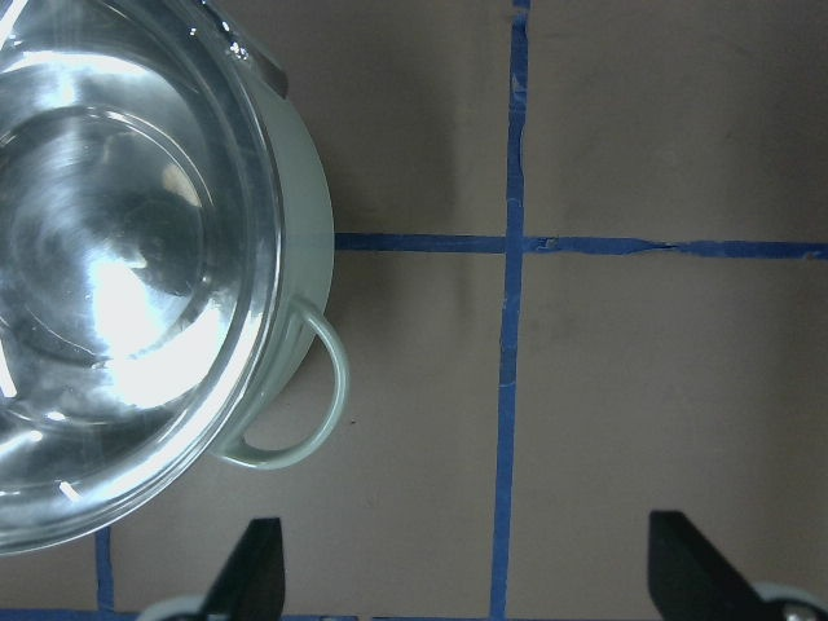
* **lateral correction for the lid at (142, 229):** Left
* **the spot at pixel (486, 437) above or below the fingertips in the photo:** Above
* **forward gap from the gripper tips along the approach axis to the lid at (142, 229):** 15.4 centimetres
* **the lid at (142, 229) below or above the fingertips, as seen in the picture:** Above
